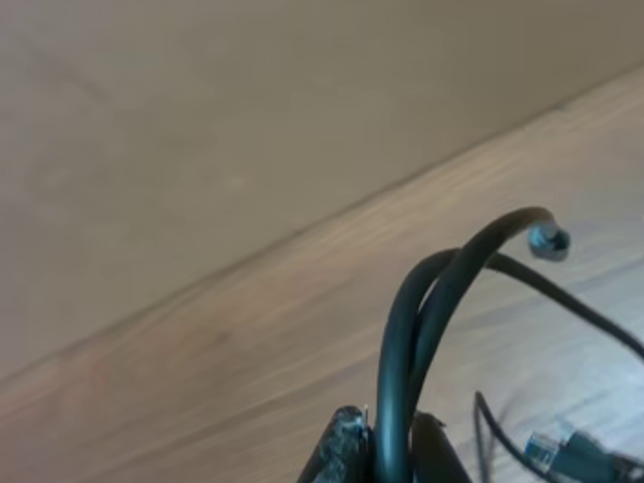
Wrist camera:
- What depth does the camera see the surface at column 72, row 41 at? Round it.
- Its depth is about 0.41 meters.
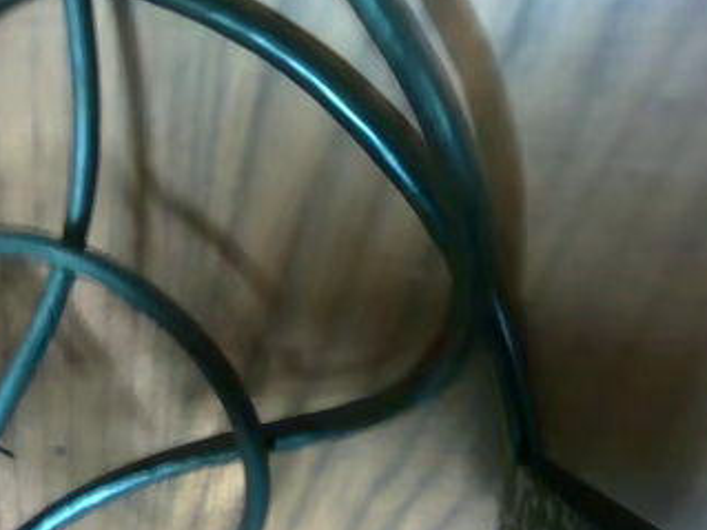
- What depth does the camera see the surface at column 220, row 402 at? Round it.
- Its depth is about 0.12 meters.
